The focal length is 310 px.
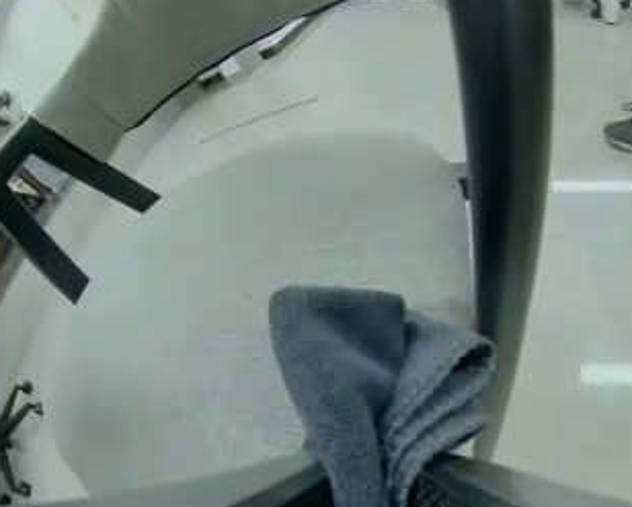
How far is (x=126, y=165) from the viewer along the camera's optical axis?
252.0 cm

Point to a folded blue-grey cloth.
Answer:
(374,460)

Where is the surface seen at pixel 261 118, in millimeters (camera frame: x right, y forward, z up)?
(-330, 1803, 792)

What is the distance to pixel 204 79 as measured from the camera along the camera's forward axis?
10.229ft

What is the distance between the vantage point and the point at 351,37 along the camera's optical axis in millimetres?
2194

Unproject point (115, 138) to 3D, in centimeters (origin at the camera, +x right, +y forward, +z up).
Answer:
(-27.6, 39.9, 16.1)

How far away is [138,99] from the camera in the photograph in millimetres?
382

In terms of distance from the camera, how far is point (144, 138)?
105.56 inches

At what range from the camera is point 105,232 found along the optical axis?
76.93 inches

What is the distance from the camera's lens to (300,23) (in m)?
3.084

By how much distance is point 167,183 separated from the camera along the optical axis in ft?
6.153
